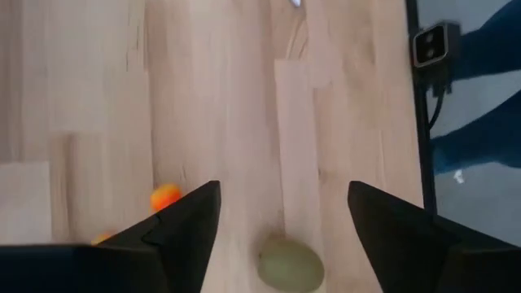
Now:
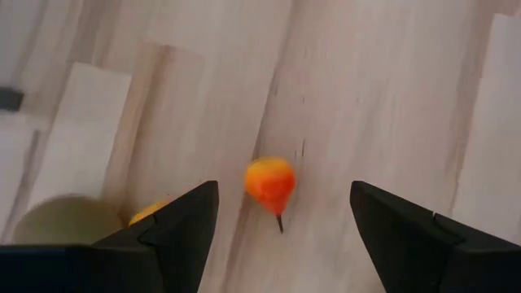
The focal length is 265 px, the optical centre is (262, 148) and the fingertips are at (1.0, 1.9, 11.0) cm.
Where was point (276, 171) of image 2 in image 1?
[168, 193]
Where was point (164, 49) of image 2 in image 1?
[68, 136]
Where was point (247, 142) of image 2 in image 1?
[146, 178]
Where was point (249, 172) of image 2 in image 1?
[152, 199]
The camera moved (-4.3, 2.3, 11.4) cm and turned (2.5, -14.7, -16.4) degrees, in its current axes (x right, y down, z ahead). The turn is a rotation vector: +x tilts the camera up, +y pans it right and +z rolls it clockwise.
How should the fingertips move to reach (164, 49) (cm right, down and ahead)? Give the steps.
Same point in image 1: (68, 136)
Lens distortion: small
With the camera's turn undone = (68, 136) rotated by (-2.5, 14.7, 16.4) degrees = (165, 110)
Parallax in y = 110 − 49 = 61 px
Pixels from centre = 110 − 148 = -38 px
Depth = (focal length × move down − pixels from centre × move ahead) ÷ parallax = (265 × 2.3 − (-38) × 11.4) ÷ 61 = (609.5 − (-433.2)) ÷ 61 = 1042.7 ÷ 61 = 17.1 cm
Right of the camera ≈ -6.3 cm
Down from the camera ≈ -6.5 cm
From the fingertips = (right, down, depth) − fingertips = (-6.3, -6.5, 17.1) − (1.0, 1.9, 11.0) = (-7.3, -8.4, 6.1) cm
Between the fingers? no
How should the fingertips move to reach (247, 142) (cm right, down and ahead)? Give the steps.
Same point in image 1: (146, 178)
Lens distortion: small
With the camera's turn undone = (146, 178) rotated by (-2.5, 14.7, 16.4) degrees = (214, 165)
Parallax in x = 214 − 247 = -33 px
Pixels from centre = 214 − 262 = -48 px
Depth = (focal length × move right − pixels from centre × move ahead) ÷ parallax = (265 × (-4.3) − (-48) × 11.4) ÷ (-33) = (-1139.5 − (-547.2)) ÷ (-33) = -592.3 ÷ (-33) = 17.9 cm
Right of the camera = (x − centre x) × depth ÷ focal length = (247 − 262) × 17.9 ÷ 265 = -1.0 cm
Down from the camera = (y − centre y) × depth ÷ focal length = (142 − 148) × 17.9 ÷ 265 = -0.4 cm
From the fingertips = (right, down, depth) − fingertips = (-1.0, -0.4, 17.9) − (1.0, 1.9, 11.0) = (-2.0, -2.3, 6.9) cm
Between the fingers? no
